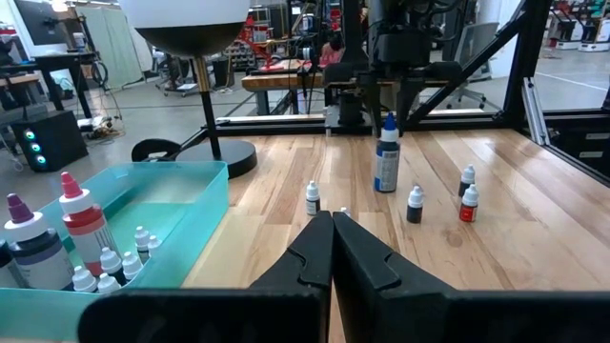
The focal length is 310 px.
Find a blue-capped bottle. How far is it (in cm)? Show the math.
Pixel: (388, 147)
Edge pixels: (384, 192), (391, 112)
Span in the image = sqrt((391 - 384)^2 + (192 - 112)^2) = 80 px
Real span ≈ 12.0 cm
Distance from the camera = focal length * real span / span in the image = 310 * 12.0 / 80 = 46.5 cm
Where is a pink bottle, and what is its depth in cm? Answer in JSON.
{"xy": [83, 218], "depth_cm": 31.2}
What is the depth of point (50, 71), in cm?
313.1
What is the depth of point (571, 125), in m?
0.693
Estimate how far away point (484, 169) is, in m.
0.526
